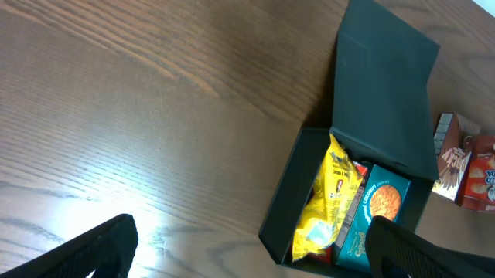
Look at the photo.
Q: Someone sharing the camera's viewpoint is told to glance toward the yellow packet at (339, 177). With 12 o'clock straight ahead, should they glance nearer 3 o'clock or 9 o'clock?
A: 3 o'clock
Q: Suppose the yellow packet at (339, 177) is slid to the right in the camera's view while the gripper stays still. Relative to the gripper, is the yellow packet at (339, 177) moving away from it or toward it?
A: away from it
